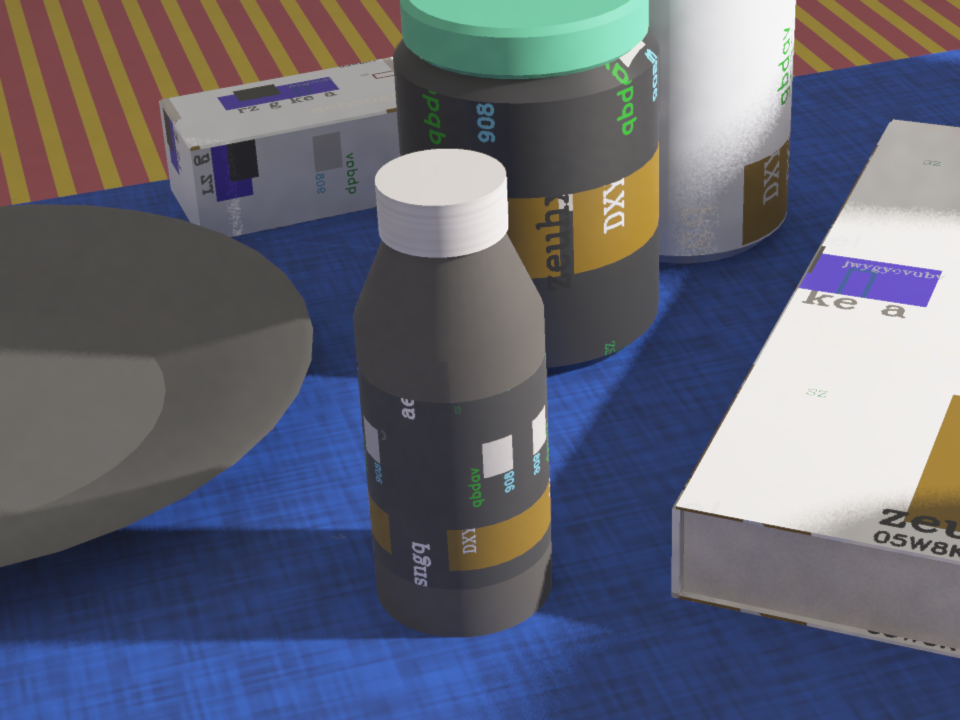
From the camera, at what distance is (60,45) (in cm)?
281.8

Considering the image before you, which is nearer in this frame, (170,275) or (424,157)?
(424,157)

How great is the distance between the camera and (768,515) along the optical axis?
1.589ft

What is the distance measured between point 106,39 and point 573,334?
2.35 m

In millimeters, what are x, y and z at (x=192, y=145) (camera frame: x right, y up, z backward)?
(-96, 72, -668)

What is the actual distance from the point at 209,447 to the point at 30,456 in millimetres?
58

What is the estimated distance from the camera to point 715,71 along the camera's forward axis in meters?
0.62

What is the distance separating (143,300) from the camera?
633 mm

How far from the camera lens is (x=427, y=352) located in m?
0.45

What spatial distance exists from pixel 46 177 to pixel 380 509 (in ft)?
6.68

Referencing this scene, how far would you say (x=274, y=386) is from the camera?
0.57m

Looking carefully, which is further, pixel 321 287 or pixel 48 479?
pixel 321 287

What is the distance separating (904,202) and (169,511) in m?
0.25

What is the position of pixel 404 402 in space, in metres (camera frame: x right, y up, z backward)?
(-0.018, -0.010, -0.462)

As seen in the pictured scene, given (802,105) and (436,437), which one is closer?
(436,437)

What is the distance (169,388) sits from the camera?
1.950 ft

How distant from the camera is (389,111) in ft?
2.25

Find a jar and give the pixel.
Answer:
[553,147]
